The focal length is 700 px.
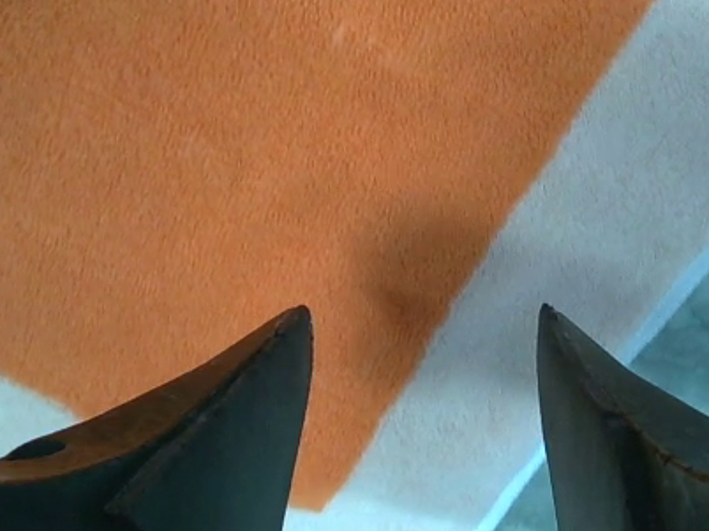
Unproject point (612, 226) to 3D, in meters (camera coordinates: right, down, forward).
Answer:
(0.063, -0.009, 0.163)

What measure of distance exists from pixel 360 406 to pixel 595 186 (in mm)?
89

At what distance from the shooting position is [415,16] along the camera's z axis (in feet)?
0.491

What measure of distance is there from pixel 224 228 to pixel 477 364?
7.5 cm

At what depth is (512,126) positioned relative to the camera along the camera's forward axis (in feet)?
0.514

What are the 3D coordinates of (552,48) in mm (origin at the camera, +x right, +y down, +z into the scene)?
(44, -48, 148)

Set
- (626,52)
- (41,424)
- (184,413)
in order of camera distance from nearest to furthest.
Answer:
(184,413) → (626,52) → (41,424)

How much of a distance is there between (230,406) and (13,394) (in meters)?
0.141

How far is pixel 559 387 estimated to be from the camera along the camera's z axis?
4.50 inches

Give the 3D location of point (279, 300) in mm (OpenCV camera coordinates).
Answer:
(-19, 9, 186)

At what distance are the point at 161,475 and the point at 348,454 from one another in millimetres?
134

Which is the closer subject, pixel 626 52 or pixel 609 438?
pixel 609 438

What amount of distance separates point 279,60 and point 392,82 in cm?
2.6

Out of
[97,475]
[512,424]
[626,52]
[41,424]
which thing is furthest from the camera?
[41,424]

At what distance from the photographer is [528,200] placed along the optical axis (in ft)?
0.537

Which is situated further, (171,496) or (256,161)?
(256,161)

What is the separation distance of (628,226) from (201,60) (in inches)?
4.25

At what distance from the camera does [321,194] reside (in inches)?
6.75

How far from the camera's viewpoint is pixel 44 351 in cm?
20.5

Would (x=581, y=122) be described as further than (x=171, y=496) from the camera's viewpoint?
Yes

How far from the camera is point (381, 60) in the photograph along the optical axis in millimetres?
155

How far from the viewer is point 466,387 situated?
189mm

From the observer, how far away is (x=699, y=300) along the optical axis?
6.59 inches
